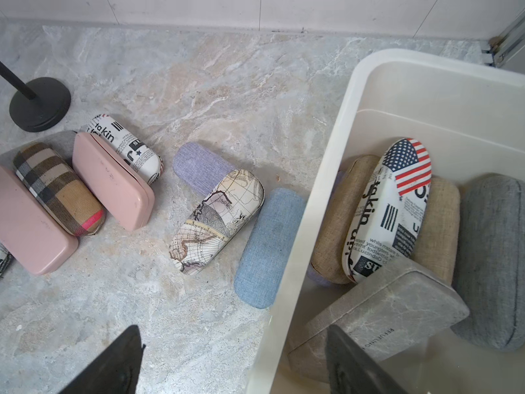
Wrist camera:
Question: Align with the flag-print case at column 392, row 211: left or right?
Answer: Right

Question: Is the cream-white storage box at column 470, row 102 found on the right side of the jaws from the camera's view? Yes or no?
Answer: Yes

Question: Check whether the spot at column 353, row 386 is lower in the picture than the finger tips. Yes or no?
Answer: Yes

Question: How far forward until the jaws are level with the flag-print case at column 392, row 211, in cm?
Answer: Roughly 13.3 cm

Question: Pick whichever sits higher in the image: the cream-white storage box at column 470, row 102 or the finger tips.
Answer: The cream-white storage box at column 470, row 102

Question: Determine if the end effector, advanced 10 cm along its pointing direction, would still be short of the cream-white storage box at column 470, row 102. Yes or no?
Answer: Yes

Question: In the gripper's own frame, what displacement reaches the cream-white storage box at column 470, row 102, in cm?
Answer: 21.8 cm right, 7.8 cm up and 16.0 cm forward

